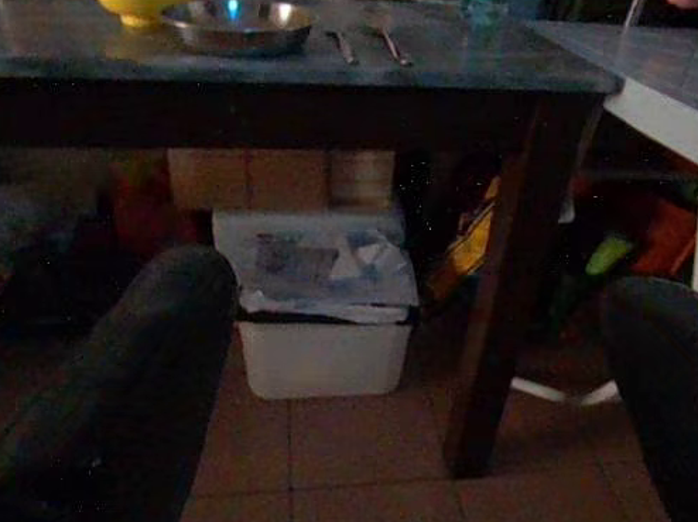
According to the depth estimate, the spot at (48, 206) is 114.1cm from the camera.
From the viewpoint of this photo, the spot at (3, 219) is 108.6cm away.
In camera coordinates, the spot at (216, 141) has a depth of 58.4cm.
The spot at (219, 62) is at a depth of 52.4cm.
